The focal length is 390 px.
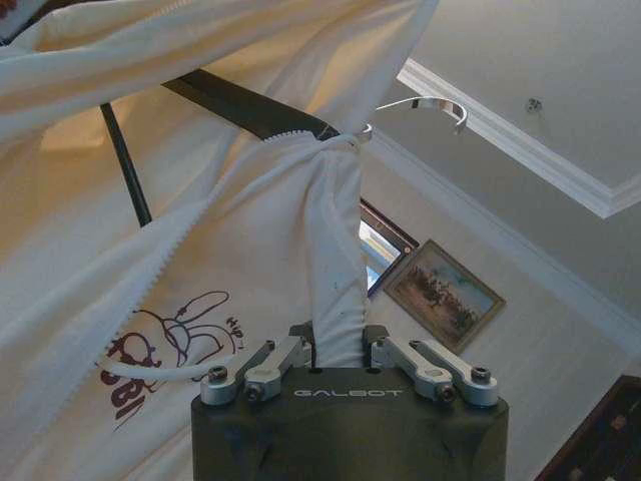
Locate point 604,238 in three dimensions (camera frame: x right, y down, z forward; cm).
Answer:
(185.2, -2.6, 249.1)

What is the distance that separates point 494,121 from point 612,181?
0.752 meters

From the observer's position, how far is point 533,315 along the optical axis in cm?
316.5

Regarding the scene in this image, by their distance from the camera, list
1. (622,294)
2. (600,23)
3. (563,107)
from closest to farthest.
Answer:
(600,23), (563,107), (622,294)

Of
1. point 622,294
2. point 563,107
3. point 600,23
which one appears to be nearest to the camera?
point 600,23

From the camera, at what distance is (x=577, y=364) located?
119.43 inches

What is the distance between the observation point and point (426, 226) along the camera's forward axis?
346.3cm

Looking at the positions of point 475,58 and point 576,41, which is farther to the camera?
point 475,58

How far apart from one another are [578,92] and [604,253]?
126.4cm

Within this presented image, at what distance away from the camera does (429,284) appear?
3338mm

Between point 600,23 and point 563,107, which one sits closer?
point 600,23

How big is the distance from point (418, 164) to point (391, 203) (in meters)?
0.439

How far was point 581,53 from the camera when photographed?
5.630ft

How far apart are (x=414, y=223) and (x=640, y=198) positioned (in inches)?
66.54

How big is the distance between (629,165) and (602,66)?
633 mm

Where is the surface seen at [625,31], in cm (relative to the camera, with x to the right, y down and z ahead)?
(120.5, -82.3, 151.7)

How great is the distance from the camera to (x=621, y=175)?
7.007 feet

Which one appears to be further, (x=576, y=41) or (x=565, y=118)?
(x=565, y=118)

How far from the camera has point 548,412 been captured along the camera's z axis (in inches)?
117.66

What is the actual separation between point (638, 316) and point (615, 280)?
0.462 metres

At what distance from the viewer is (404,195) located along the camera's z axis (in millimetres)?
3557

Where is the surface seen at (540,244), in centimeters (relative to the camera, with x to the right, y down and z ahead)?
(181.9, 0.8, 315.6)

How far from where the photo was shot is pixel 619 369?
9.777 feet
